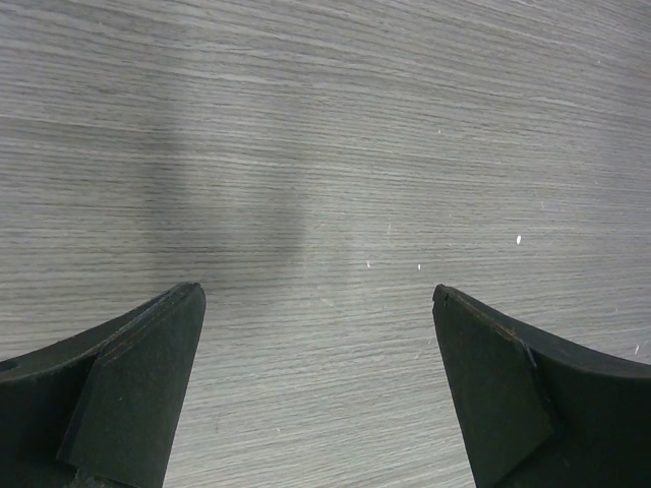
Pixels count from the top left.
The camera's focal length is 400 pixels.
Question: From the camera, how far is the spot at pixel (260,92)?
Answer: I'd say 184 millimetres.

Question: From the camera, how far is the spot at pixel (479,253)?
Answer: I'd say 252 millimetres.

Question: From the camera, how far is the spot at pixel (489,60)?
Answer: I'd say 232 millimetres.

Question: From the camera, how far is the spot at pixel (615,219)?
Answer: I'd say 301 millimetres.

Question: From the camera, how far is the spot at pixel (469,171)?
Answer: I'd say 239 millimetres.

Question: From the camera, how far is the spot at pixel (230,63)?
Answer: I'd say 177 millimetres.

